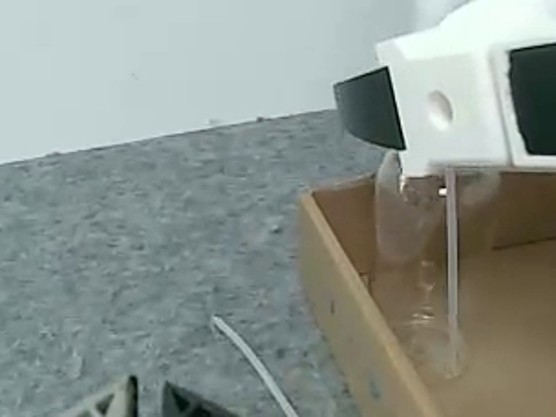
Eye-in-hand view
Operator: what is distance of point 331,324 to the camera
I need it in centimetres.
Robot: I'd say 31.1 centimetres.
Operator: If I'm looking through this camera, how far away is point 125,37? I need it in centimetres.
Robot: 46.2 centimetres from the camera.
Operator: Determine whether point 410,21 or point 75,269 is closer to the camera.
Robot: Point 75,269 is in front.
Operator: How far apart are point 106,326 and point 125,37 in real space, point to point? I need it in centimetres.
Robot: I'd say 19.4 centimetres.
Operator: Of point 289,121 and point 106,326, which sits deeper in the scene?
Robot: Point 289,121, by depth.
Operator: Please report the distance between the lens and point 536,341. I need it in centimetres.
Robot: I'd estimate 32.7 centimetres.
